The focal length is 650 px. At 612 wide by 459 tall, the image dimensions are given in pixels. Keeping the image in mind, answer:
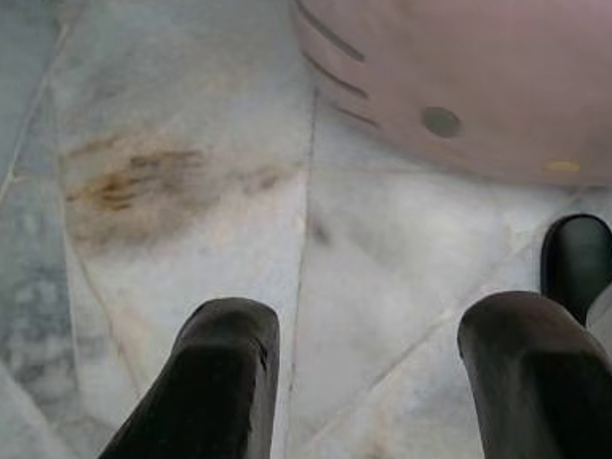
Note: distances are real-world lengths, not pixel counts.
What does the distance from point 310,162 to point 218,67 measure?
130 mm

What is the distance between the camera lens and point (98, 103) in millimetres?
670

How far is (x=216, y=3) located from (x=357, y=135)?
187 mm

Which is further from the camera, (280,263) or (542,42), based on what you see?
(280,263)

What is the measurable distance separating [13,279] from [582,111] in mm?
572

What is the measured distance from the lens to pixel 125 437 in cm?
6.5

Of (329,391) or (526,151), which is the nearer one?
(526,151)

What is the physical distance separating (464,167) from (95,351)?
0.416 metres

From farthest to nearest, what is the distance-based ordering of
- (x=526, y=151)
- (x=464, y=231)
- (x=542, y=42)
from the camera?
(x=464, y=231) → (x=526, y=151) → (x=542, y=42)

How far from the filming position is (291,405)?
63.8 cm

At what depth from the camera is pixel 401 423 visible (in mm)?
618

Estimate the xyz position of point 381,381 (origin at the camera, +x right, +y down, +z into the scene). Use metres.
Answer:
(0.074, 0.149, 0.623)

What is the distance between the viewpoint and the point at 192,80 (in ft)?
2.137

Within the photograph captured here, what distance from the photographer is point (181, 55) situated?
0.653 m

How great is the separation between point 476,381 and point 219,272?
22.22 inches

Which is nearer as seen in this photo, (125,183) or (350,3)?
(350,3)

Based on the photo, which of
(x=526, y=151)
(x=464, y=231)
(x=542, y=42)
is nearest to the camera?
(x=542, y=42)

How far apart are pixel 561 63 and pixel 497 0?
58 millimetres

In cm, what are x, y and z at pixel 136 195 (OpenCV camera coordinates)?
(-17.1, -3.3, 66.2)

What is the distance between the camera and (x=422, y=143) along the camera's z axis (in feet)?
1.708

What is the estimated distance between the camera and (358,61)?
1.488ft

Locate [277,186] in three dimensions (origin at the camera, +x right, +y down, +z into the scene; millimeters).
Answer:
(-28, -42, 638)

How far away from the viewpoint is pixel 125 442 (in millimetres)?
64
